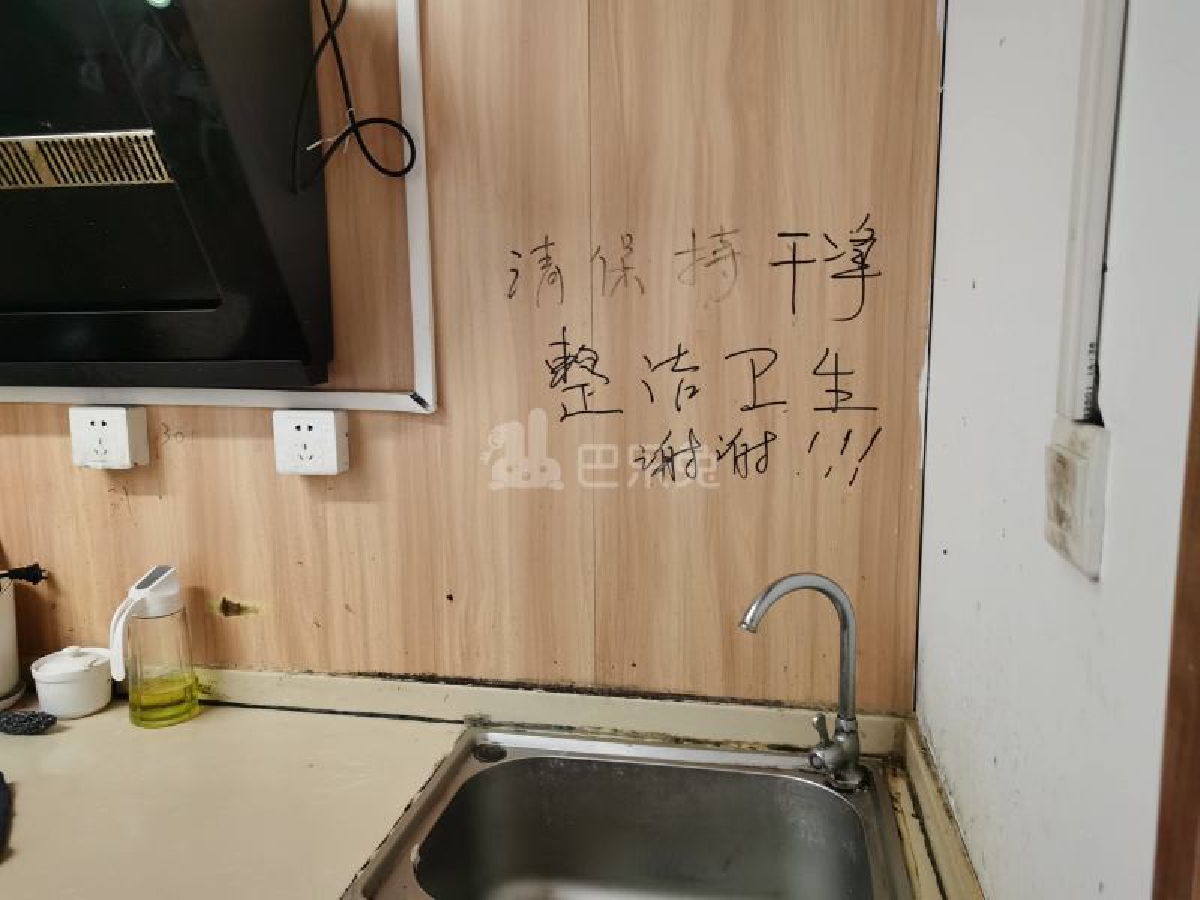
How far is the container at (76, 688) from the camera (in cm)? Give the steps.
Endpoints: (32, 680), (112, 680)
Physical size ~ 11.4 cm
Size in pixels = 112 - 32 = 80 px
Focal length ~ 940 px
Depth = focal length * physical size / size in pixels = 940 * 11.4 / 80 = 133.9 cm
